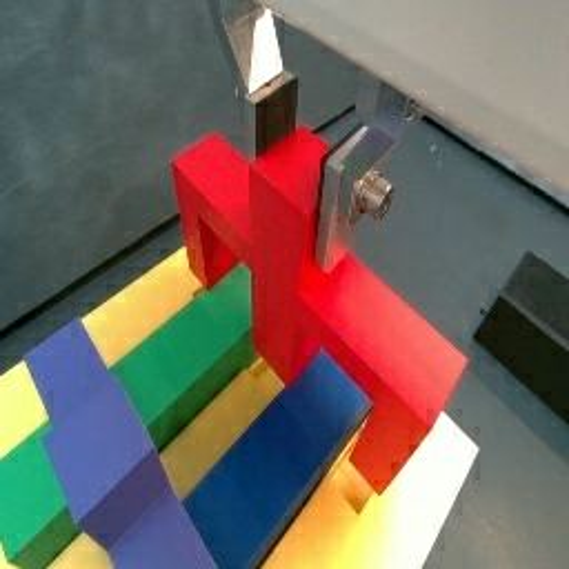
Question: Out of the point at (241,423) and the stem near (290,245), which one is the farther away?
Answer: the point at (241,423)

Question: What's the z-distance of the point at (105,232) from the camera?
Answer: roughly 33.2cm

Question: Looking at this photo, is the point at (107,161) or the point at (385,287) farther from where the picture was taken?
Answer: the point at (107,161)

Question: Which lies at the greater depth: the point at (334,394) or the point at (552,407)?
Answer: the point at (552,407)

